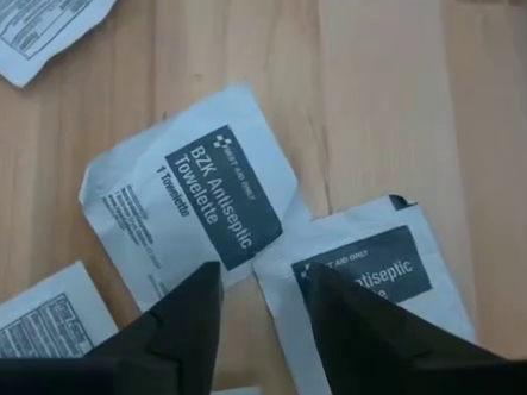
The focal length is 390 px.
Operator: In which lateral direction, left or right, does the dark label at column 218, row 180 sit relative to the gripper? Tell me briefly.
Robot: To center on the dark label at column 218, row 180, the arm must translate left.
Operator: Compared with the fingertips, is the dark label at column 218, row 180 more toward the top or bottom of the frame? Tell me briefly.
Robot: The dark label at column 218, row 180 is nearer the top of the frame than the fingertips.
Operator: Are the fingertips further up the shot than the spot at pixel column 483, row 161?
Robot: No.
